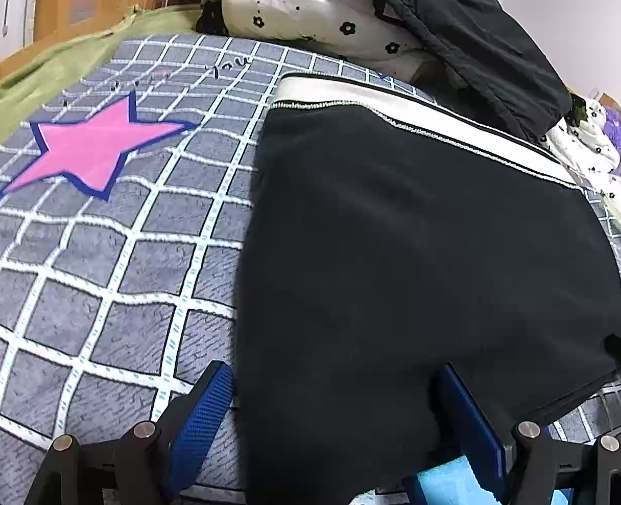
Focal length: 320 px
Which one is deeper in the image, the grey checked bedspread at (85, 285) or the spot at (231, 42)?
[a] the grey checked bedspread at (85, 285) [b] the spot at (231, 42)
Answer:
b
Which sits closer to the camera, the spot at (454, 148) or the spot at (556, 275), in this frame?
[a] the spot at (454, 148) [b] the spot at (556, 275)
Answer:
b
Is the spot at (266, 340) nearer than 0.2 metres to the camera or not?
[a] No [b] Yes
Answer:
b
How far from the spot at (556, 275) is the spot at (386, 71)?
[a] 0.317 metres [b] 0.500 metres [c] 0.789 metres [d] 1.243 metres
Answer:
b
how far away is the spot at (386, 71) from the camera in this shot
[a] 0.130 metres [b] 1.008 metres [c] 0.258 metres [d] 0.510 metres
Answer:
d
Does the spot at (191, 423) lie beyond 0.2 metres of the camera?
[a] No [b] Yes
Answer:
a
